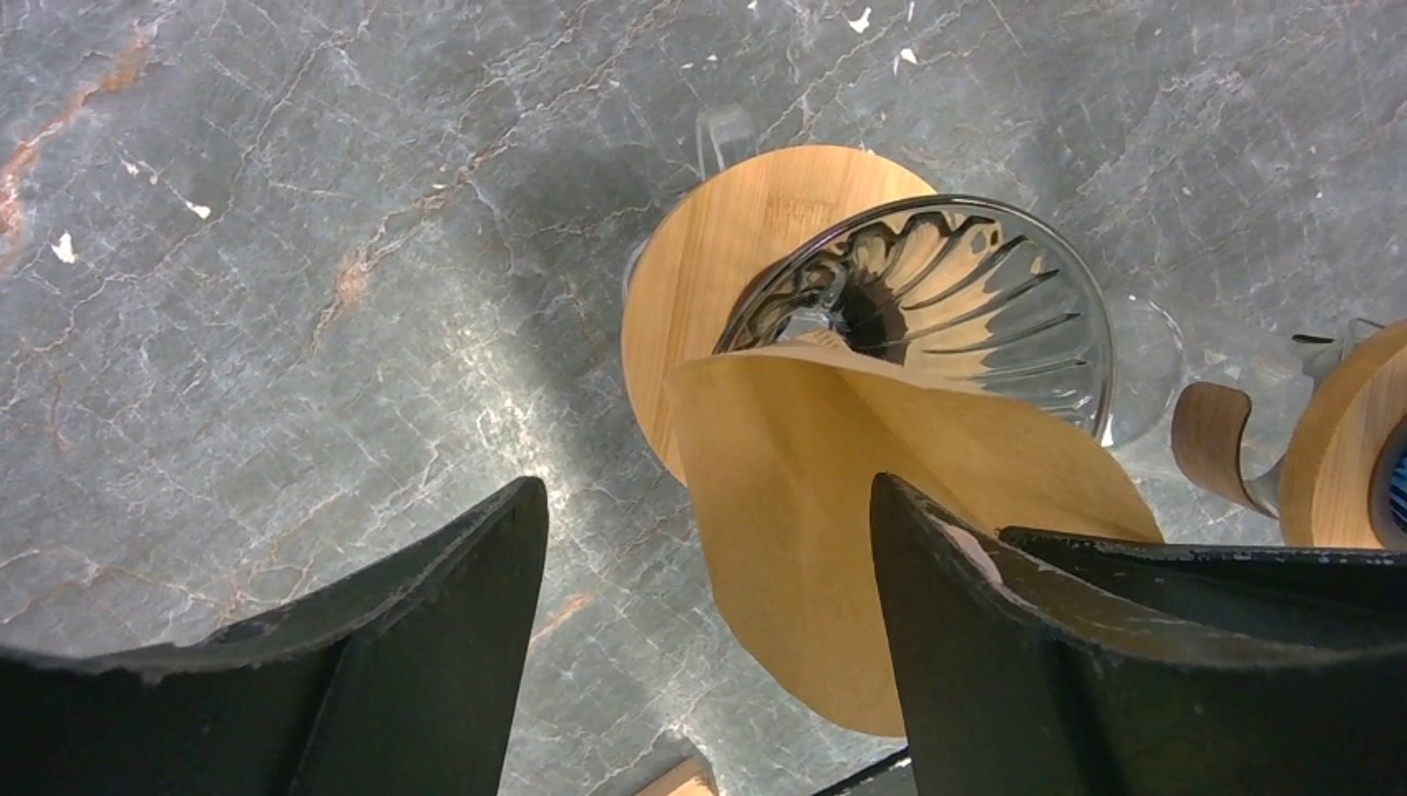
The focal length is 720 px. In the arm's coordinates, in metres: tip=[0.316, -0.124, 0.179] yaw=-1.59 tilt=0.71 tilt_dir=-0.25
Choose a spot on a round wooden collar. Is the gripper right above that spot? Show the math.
Round wooden collar: at (798, 189)
Going straight down, the gripper lands at: (700, 480)
Offset right in the picture ≈ 0.043 m
Offset up in the picture ≈ 0.067 m
Picture right, in the arm's axes = (cos(yaw), sin(yaw)) = (cos(-1.59), sin(-1.59)) = (-0.019, -1.000)
Picture up, in the arm's axes = (-sin(yaw), cos(yaw)) = (1.000, -0.019)
Move = offset right * picture right + offset up * picture up = 0.043 * (-0.019, -1.000) + 0.067 * (1.000, -0.019) = (0.066, -0.044) m
Goal = tip + move = (0.316, -0.124) + (0.066, -0.044) = (0.382, -0.168) m
Distance to move = sqrt(0.066^2 + (-0.044)^2) = 0.079 m
Lined up (within 0.02 m)? 0.079 >= 0.02, so no
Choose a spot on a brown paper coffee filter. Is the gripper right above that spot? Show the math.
Brown paper coffee filter: at (803, 418)
Going straight down, the gripper lands at: (700, 480)
Offset right in the picture ≈ 0.026 m
Offset up in the picture ≈ 0.011 m
Picture right, in the arm's axes = (cos(yaw), sin(yaw)) = (cos(-1.59), sin(-1.59)) = (-0.019, -1.000)
Picture up, in the arm's axes = (-sin(yaw), cos(yaw)) = (1.000, -0.019)
Move = offset right * picture right + offset up * picture up = 0.026 * (-0.019, -1.000) + 0.011 * (1.000, -0.019) = (0.011, -0.026) m
Goal = tip + move = (0.316, -0.124) + (0.011, -0.026) = (0.327, -0.150) m
Distance to move = sqrt(0.011^2 + (-0.026)^2) = 0.028 m
Lined up (within 0.02 m)? 0.028 >= 0.02, so no
